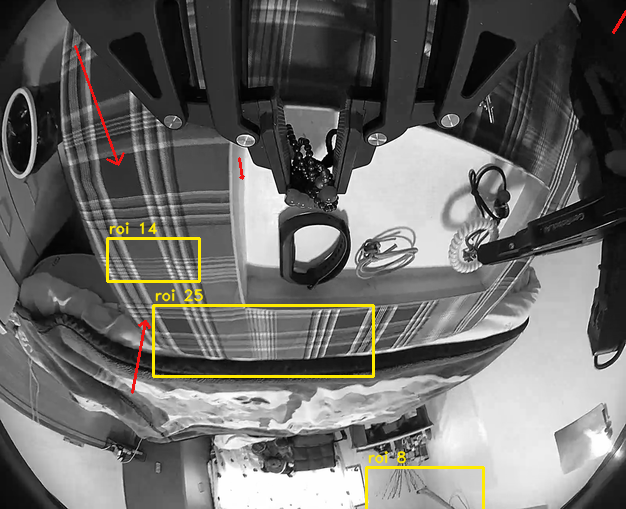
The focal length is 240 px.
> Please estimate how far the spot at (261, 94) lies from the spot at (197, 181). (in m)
Around 0.101 meters.
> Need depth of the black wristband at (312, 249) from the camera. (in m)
Around 0.195 meters.
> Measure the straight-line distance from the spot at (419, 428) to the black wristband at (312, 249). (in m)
Around 2.566 meters.
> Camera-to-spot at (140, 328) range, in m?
Around 0.235 meters.
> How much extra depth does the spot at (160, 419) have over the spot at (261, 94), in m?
Around 0.804 meters.
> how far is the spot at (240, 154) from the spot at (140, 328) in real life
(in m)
Around 0.261 meters.
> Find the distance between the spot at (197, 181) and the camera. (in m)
Around 0.144 meters.
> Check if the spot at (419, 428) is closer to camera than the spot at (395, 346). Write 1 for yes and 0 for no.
0
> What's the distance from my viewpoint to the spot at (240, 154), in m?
Around 0.129 meters.
